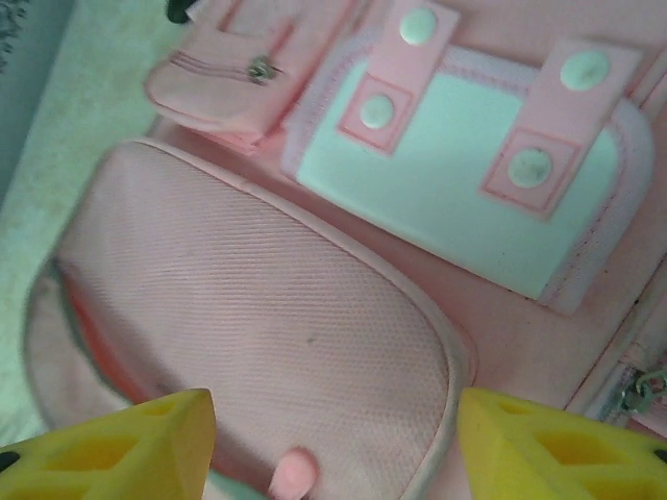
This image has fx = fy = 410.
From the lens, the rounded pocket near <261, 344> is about 15.6 centimeters away.
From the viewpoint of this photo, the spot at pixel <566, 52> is 13.0 centimeters away.
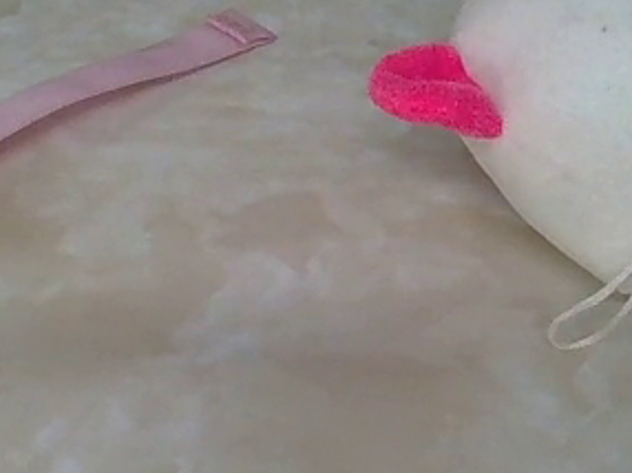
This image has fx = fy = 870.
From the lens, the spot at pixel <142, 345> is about 22.7 centimeters away.
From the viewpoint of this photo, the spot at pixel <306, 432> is 20.7 centimeters away.
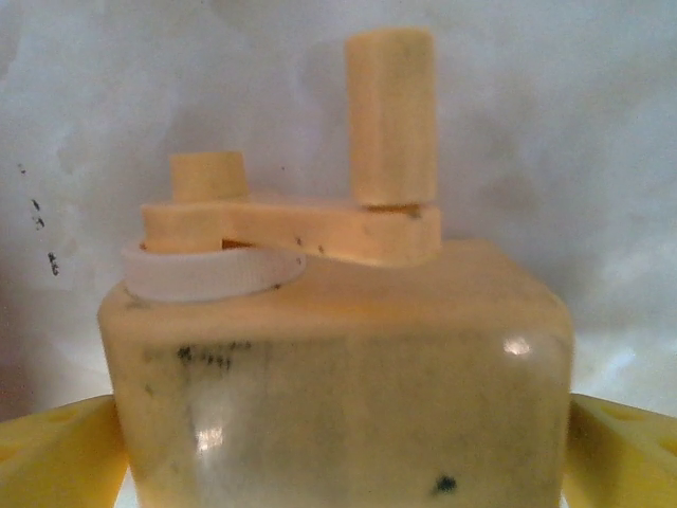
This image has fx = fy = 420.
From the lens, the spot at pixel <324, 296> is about 6.8 centimeters away.
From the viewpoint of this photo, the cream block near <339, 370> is 6.4 centimeters away.
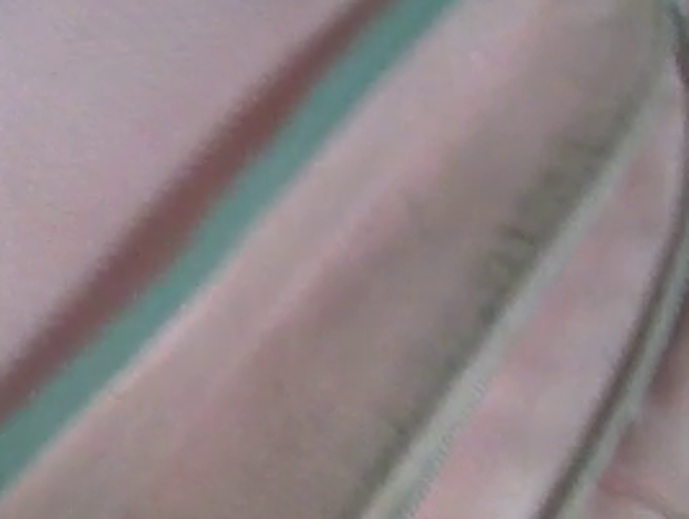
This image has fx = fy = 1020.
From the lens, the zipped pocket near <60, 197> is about 16.5 centimeters away.
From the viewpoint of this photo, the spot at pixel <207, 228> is 16.5 centimeters away.
